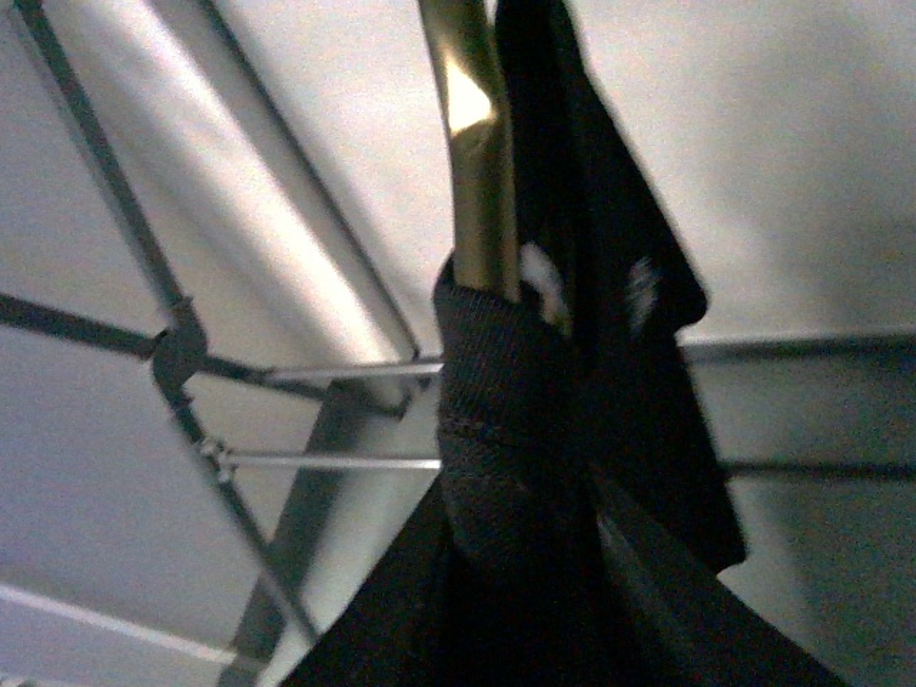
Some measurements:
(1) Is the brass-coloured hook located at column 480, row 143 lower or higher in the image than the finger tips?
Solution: higher
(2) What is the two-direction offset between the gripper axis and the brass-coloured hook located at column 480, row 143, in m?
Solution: 0.005 to the left / 0.054 up
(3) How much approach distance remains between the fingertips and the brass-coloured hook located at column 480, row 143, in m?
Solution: 0.011
